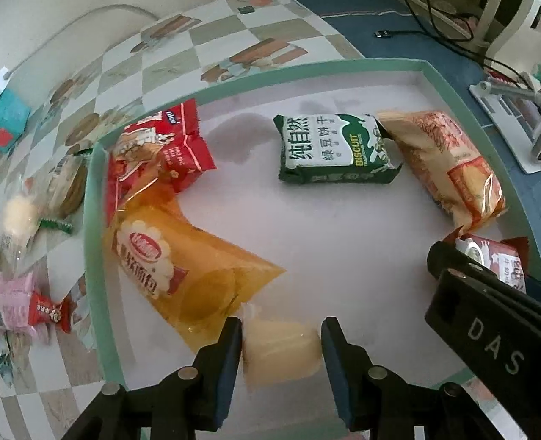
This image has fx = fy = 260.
[request] Does the tray near (94, 263) lie beyond 0.2 meters of the camera? Write 1 for yes and 0 for no.
[reply] 0
[request] Give an estimate of the distance between the green biscuit pack near (334, 148) and the red pack near (161, 148). Give it in m.
[reply] approximately 0.101 meters
[request] Which is the more faraway one, the pale bun near (280, 350) or the red pack near (161, 148)?
[reply] the red pack
[request] i need the depth for point (351, 89)
Give it in m.
[reply] approximately 0.196 meters
